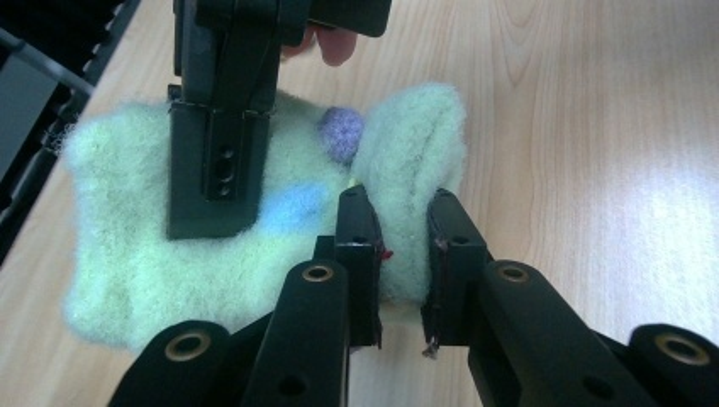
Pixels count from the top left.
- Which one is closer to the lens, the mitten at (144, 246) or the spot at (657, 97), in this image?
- the mitten at (144, 246)
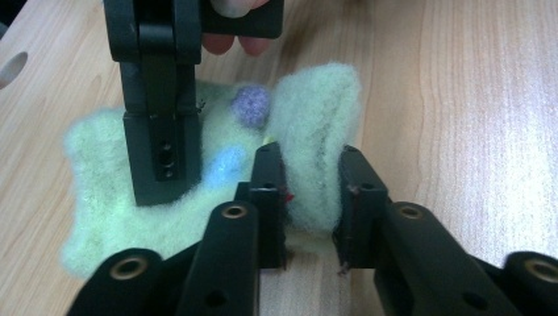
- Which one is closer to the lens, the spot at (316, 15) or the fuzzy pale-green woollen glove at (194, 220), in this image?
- the fuzzy pale-green woollen glove at (194, 220)
